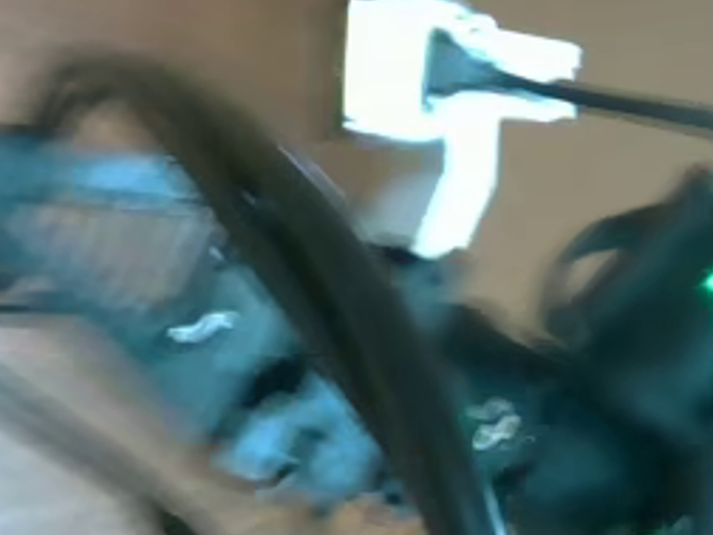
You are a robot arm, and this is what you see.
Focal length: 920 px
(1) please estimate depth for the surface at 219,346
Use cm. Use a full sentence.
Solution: The surface at 219,346 is at a depth of 21.6 centimeters.
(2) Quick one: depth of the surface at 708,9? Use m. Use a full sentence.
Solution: The estimated depth of the surface at 708,9 from the camera is 0.840 meters.
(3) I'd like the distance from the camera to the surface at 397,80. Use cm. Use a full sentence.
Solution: The depth of the surface at 397,80 is 24.5 centimeters.
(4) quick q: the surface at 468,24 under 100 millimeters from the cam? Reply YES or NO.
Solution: NO
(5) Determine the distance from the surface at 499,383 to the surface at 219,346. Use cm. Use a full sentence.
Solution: From the surface at 499,383 to the surface at 219,346 it is 7.8 centimeters.
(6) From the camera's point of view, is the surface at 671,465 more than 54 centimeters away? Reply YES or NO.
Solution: NO
